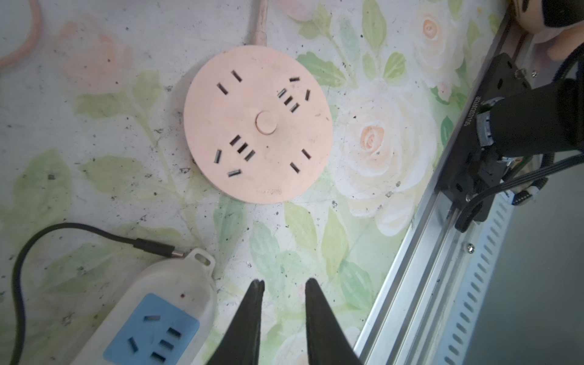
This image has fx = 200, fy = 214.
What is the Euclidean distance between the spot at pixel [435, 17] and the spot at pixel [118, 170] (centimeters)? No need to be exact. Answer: 35
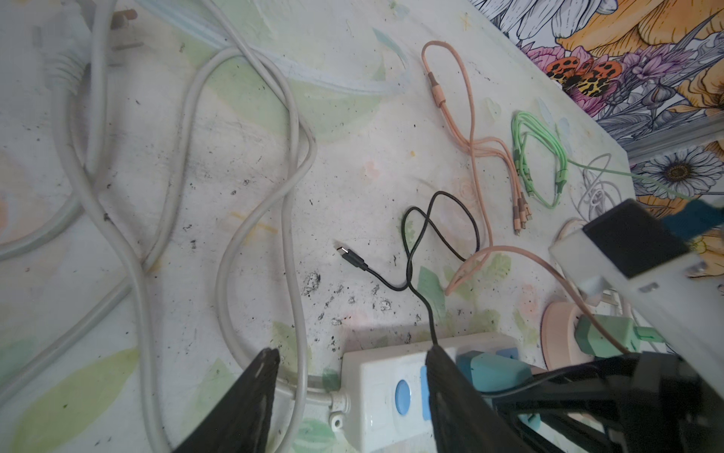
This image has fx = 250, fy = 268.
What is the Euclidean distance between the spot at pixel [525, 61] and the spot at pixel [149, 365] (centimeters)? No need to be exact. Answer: 64
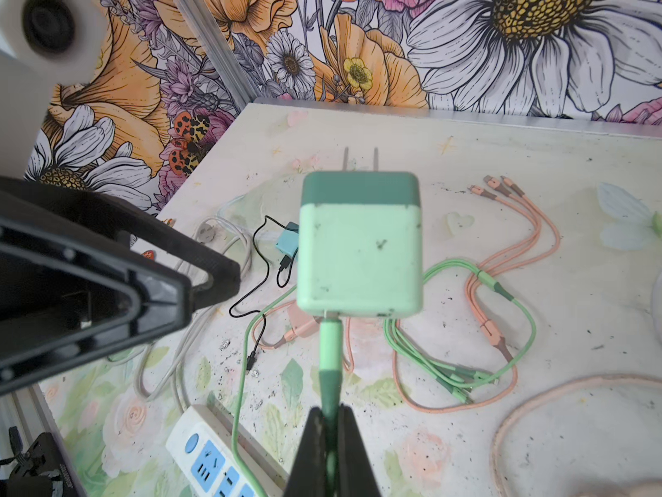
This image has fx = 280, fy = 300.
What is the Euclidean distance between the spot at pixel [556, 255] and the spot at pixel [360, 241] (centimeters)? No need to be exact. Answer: 33
